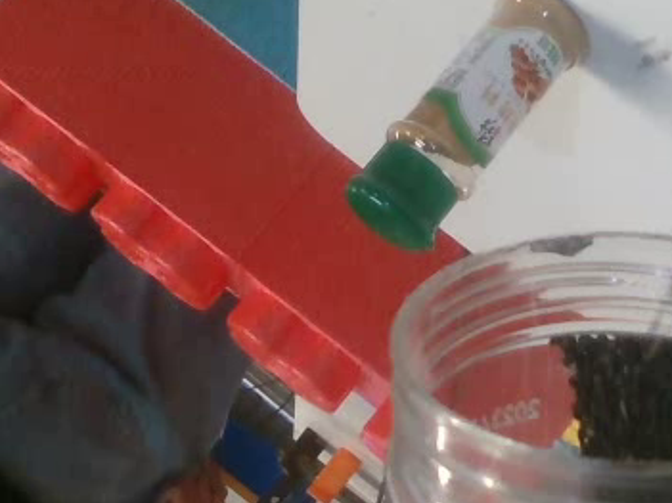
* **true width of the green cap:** 32 mm
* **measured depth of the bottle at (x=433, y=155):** 398 mm
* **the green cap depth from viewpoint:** 393 mm
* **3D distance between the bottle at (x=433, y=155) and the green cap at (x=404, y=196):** 18 mm
